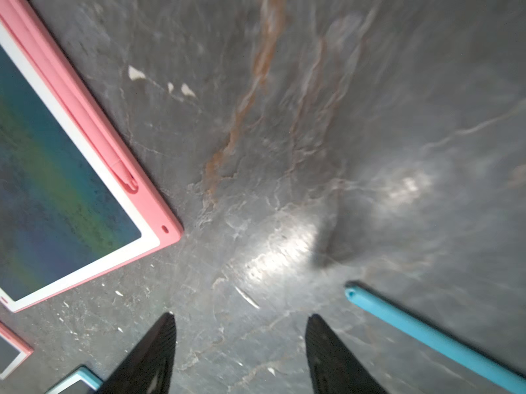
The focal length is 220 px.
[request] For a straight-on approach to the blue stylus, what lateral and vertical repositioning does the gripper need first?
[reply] The offset is 10.3 cm right and 1.9 cm down.
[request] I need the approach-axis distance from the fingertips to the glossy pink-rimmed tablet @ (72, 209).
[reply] Close to 6.0 cm.
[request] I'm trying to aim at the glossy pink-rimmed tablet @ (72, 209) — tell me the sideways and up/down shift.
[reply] Slide 11.3 cm left and 1.8 cm up.
